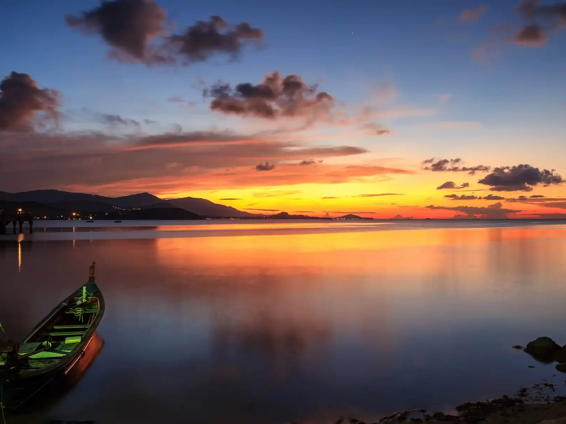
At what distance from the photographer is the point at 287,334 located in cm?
1898

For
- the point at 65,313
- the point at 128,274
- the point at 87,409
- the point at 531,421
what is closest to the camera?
the point at 531,421

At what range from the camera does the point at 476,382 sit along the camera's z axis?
41.3 feet

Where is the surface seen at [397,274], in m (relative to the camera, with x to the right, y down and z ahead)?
(10.38, 5.70, 37.54)

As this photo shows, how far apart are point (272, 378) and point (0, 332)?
1313cm

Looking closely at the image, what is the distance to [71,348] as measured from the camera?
13.5 m

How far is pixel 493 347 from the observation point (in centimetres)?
1625

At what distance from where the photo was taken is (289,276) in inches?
1474

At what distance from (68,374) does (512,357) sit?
14973 millimetres

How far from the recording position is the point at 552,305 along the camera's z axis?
24.3 metres

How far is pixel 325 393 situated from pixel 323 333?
6867mm

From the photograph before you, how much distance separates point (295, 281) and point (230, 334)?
1582cm

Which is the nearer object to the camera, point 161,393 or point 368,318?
point 161,393

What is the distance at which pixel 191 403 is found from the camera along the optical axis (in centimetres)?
1180

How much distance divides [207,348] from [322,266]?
1100 inches

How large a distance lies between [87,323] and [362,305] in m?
14.8

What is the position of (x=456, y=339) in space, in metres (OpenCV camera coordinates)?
(7.40, 5.44, 17.56)

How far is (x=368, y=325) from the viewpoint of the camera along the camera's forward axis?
20287mm

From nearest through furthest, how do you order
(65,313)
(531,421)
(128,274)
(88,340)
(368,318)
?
(531,421)
(88,340)
(65,313)
(368,318)
(128,274)

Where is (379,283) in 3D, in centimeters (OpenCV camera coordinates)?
(764, 570, 3298)

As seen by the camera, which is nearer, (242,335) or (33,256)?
(242,335)

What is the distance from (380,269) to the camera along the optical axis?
41296 millimetres

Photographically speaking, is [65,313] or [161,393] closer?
[161,393]
